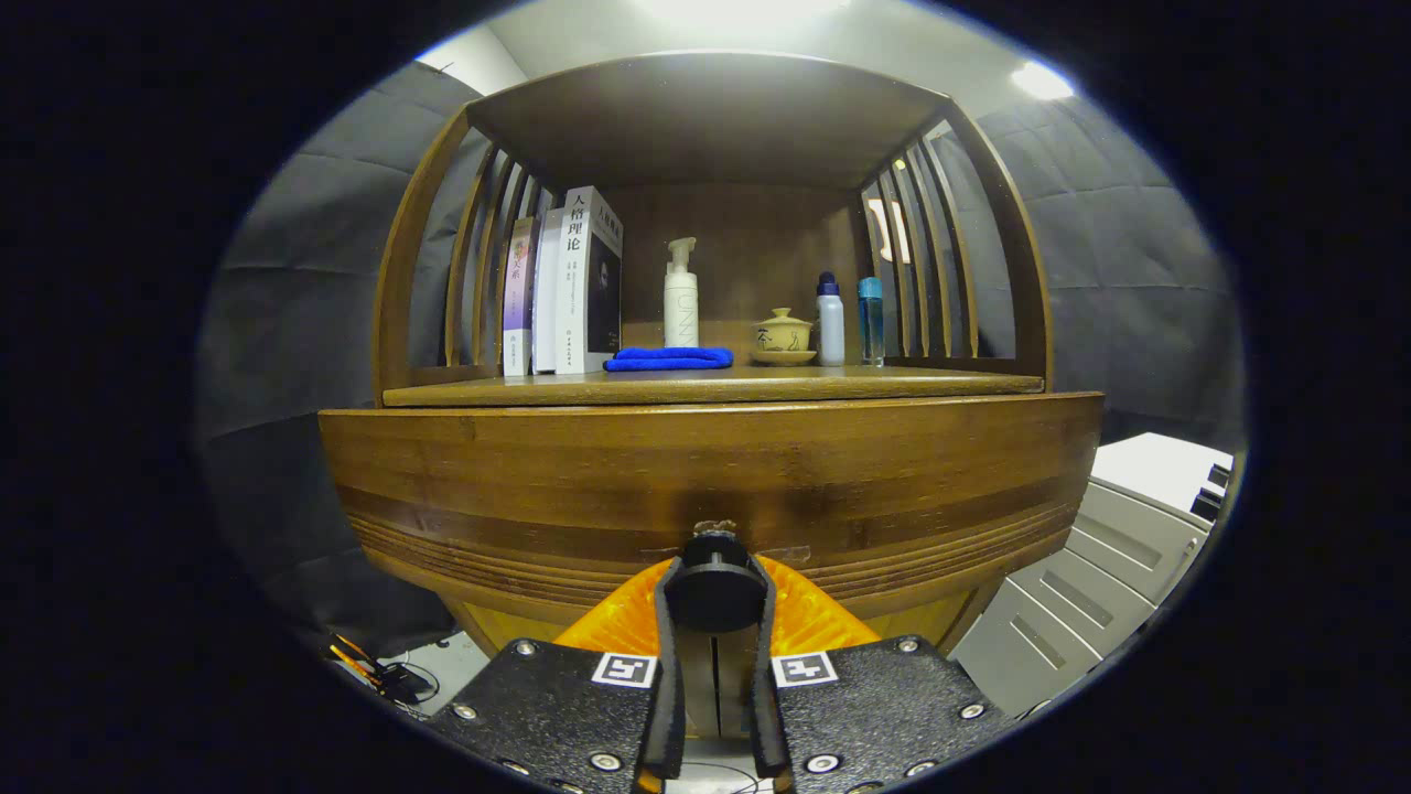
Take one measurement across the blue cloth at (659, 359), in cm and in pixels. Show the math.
Actual span: about 14.0 cm
Endpoints: (610, 359), (732, 359)
Apparent span = 732 - 610 = 122 px
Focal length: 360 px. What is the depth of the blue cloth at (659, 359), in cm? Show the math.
Distance from the camera = focal length * actual span / apparent span = 360 * 14.0 / 122 = 41.3 cm
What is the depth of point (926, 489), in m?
0.198
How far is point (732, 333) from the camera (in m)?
0.538
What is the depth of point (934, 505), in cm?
20.0
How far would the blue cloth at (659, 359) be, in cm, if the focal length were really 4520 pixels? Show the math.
Distance from the camera = focal length * actual span / apparent span = 4520 * 14.0 / 122 = 518.7 cm
